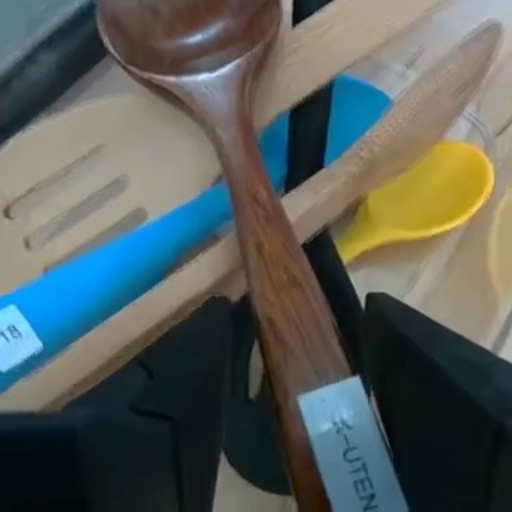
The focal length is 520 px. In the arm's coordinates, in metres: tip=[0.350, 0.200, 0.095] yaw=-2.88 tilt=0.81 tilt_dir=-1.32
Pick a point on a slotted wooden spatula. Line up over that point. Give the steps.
Slotted wooden spatula: at (63, 200)
Going straight down, the gripper lands at: (280, 397)
Offset right in the image ~ -0.074 m
Offset up in the image ~ 0.055 m
Image right, in the arm's axes = (cos(yaw), sin(yaw)) = (cos(-2.88), sin(-2.88)) = (-0.966, -0.259)
Image up, in the arm's axes = (-sin(yaw), cos(yaw)) = (0.259, -0.966)
Move = offset right * image right + offset up * image up = -0.074 * (-0.966, -0.259) + 0.055 * (0.259, -0.966) = (0.086, -0.034) m
New position = tip + move = (0.350, 0.200) + (0.086, -0.034) = (0.436, 0.166) m
Distance to move = sqrt(0.086**2 + (-0.034)**2) = 0.092 m
Lined up before the move (within 0.02 m)? 0.092 >= 0.02, so no
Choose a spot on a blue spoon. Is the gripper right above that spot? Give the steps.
Blue spoon: at (95, 274)
Going straight down, the gripper lands at: (280, 397)
Offset right in the image ~ -0.047 m
Offset up in the image ~ 0.013 m
Image right, in the arm's axes = (cos(yaw), sin(yaw)) = (cos(-2.88), sin(-2.88)) = (-0.966, -0.259)
Image up, in the arm's axes = (-sin(yaw), cos(yaw)) = (0.259, -0.966)
Move = offset right * image right + offset up * image up = -0.047 * (-0.966, -0.259) + 0.013 * (0.259, -0.966) = (0.049, 0.000) m
New position = tip + move = (0.350, 0.200) + (0.049, 0.000) = (0.399, 0.200) m
Distance to move = sqrt(0.049**2 + 0.000**2) = 0.049 m
Lined up (within 0.02 m)? 0.049 >= 0.02, so no
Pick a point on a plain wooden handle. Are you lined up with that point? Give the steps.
Plain wooden handle: at (413, 135)
Going straight down, the gripper lands at: (280, 397)
Offset right in the image ~ 0.042 m
Offset up in the image ~ 0.073 m
Image right, in the arm's axes = (cos(yaw), sin(yaw)) = (cos(-2.88), sin(-2.88)) = (-0.966, -0.259)
Image up, in the arm's axes = (-sin(yaw), cos(yaw)) = (0.259, -0.966)
Move = offset right * image right + offset up * image up = 0.042 * (-0.966, -0.259) + 0.073 * (0.259, -0.966) = (-0.022, -0.081) m
New position = tip + move = (0.350, 0.200) + (-0.022, -0.081) = (0.328, 0.119) m
Distance to move = sqrt((-0.022)**2 + (-0.081)**2) = 0.084 m
Lined up (within 0.02 m)? 0.084 >= 0.02, so no
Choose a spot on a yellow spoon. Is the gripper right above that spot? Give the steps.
Yellow spoon: at (421, 200)
Going straight down, the gripper lands at: (280, 397)
Offset right in the image ~ 0.061 m
Offset up in the image ~ 0.079 m
Image right, in the arm's axes = (cos(yaw), sin(yaw)) = (cos(-2.88), sin(-2.88)) = (-0.966, -0.259)
Image up, in the arm's axes = (-sin(yaw), cos(yaw)) = (0.259, -0.966)
Move = offset right * image right + offset up * image up = 0.061 * (-0.966, -0.259) + 0.079 * (0.259, -0.966) = (-0.038, -0.092) m
New position = tip + move = (0.350, 0.200) + (-0.038, -0.092) = (0.312, 0.108) m
Distance to move = sqrt((-0.038)**2 + (-0.092)**2) = 0.100 m
Lined up (within 0.02 m)? 0.100 >= 0.02, so no
